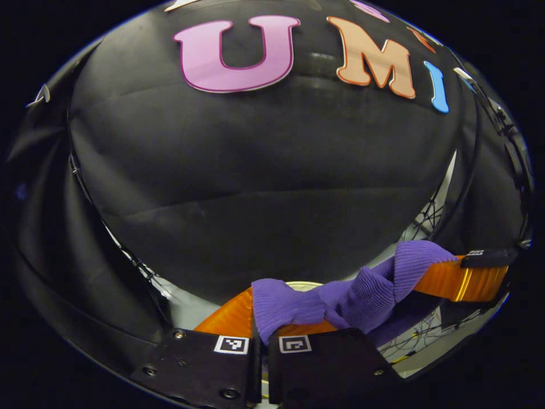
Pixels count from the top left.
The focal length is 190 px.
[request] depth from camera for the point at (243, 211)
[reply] 45.9 centimetres
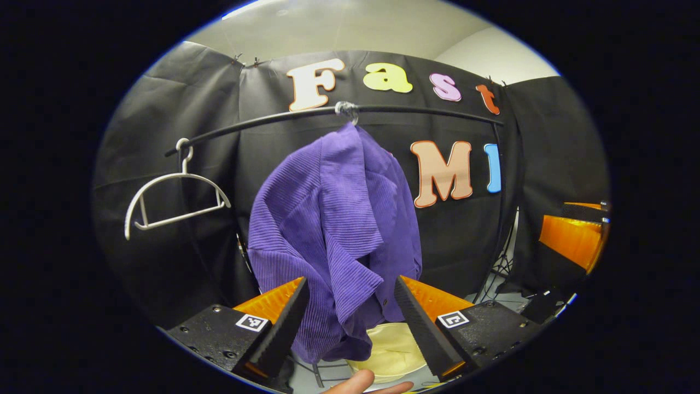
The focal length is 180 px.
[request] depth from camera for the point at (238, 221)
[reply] 57.6 centimetres
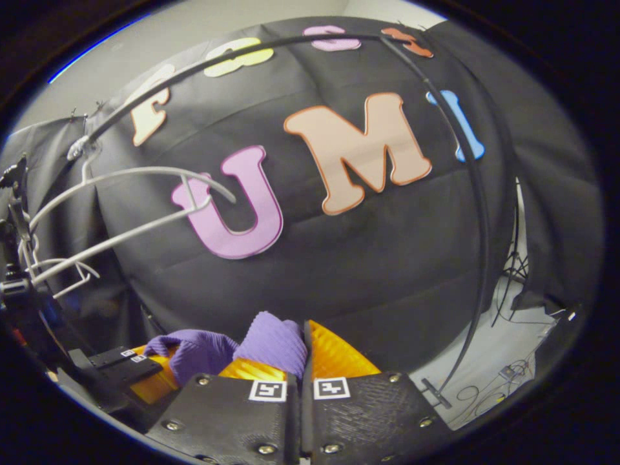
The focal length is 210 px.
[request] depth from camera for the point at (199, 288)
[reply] 54.0 centimetres
